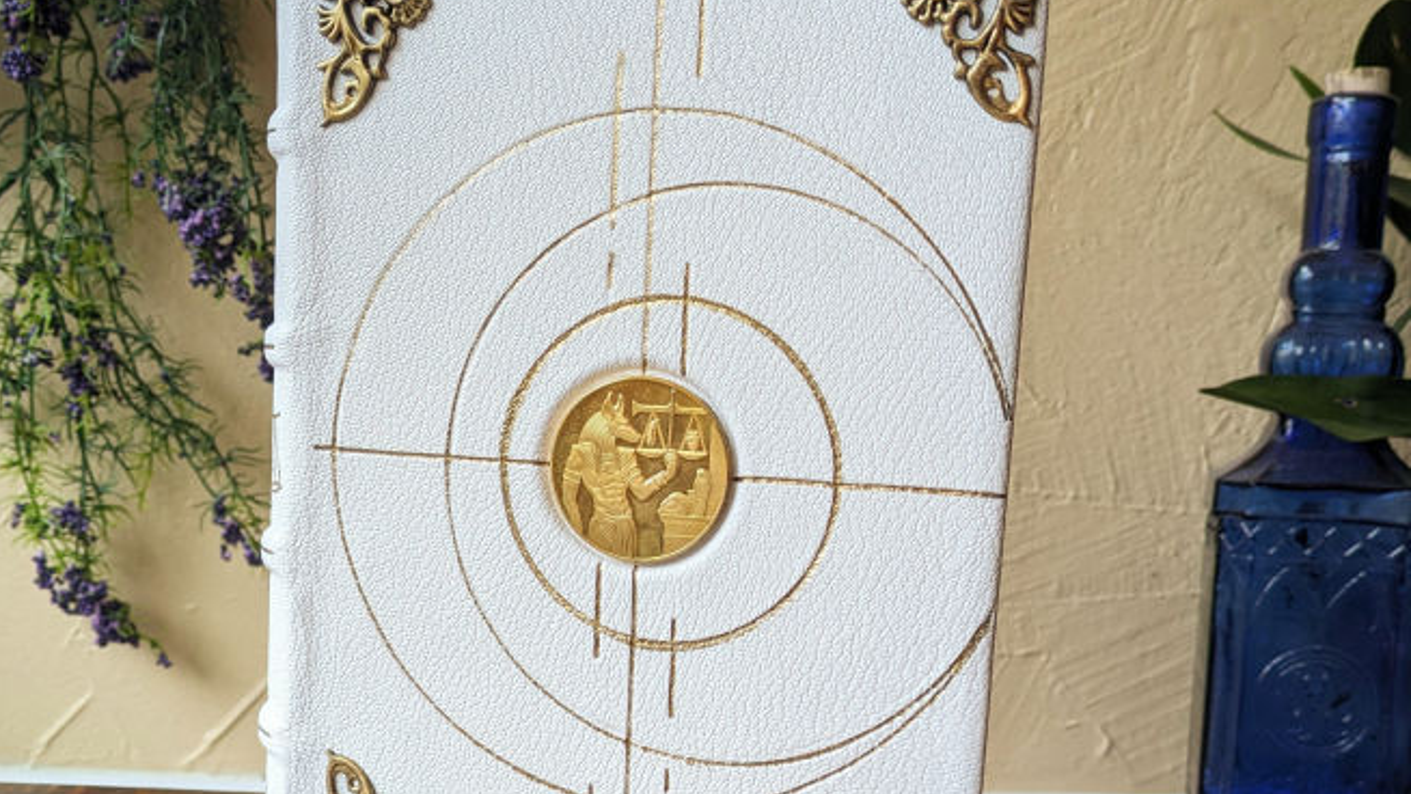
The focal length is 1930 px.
Planning a pinch grasp on the gold coin medallion: how wide is it?
a. 40 mm b. 79 mm
a
How far is the book spine at (288, 460) to the white hardcover book at (650, 426)?
a. 85 mm b. 47 mm
a
